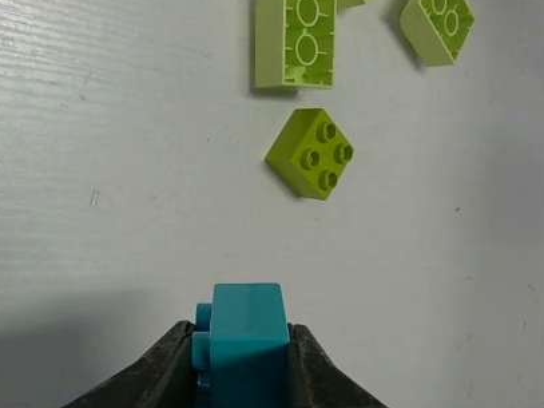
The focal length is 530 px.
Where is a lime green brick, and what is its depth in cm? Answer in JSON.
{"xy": [312, 151], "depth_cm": 24.5}
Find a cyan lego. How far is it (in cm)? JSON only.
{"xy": [239, 344], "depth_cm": 12.4}
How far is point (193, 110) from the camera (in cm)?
22.3
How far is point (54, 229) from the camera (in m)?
0.197
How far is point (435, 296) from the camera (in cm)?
37.7
